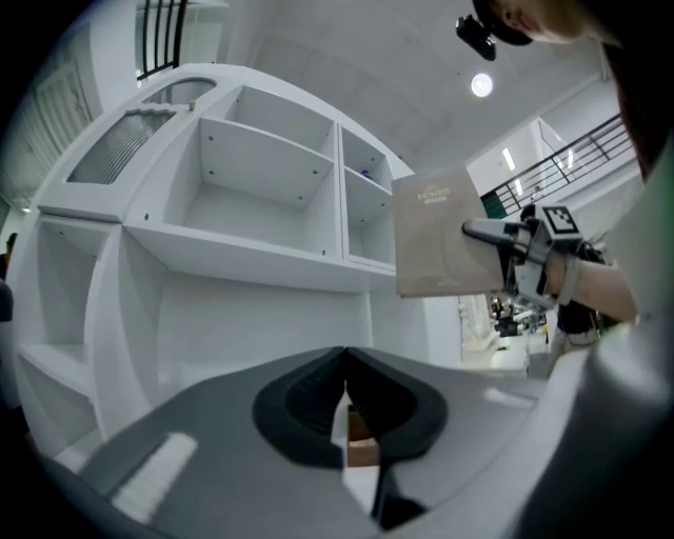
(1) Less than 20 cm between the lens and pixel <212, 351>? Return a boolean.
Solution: False
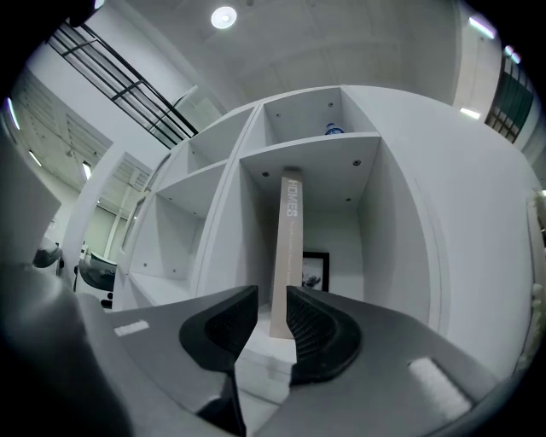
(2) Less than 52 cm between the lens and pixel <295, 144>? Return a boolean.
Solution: True
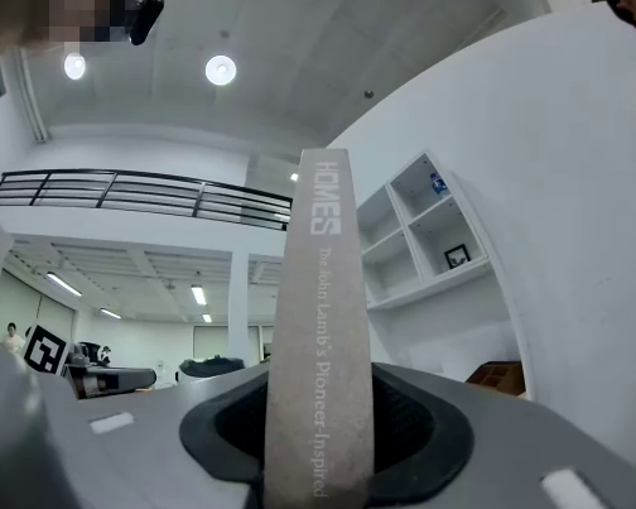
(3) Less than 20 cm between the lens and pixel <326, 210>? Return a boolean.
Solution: True
